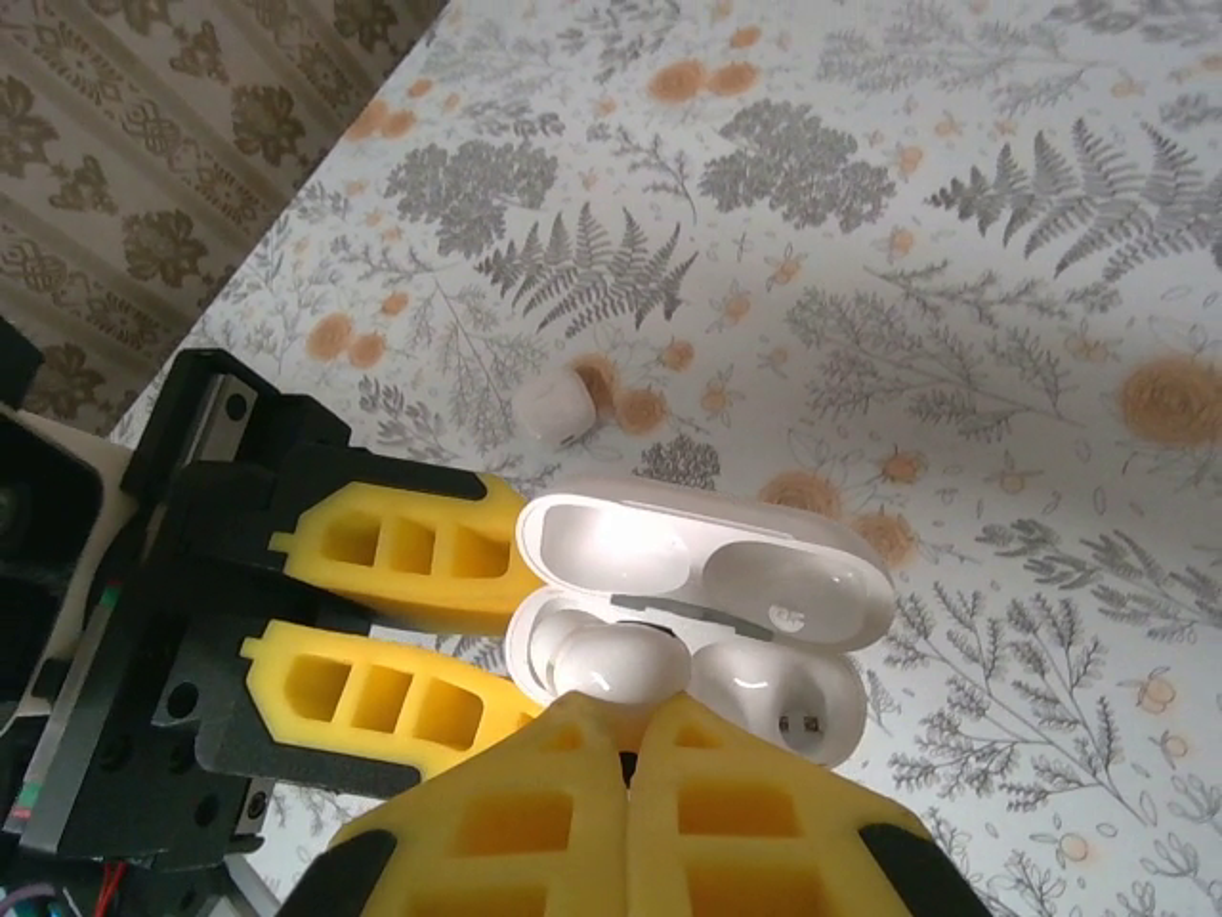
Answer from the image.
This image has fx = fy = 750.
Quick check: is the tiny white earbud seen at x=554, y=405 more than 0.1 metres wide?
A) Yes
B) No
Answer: B)
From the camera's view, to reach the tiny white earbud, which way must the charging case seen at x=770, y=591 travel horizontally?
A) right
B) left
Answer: B)
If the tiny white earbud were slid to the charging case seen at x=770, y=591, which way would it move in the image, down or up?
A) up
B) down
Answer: B)
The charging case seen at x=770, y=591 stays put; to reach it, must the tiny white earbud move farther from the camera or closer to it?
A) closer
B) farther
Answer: A)
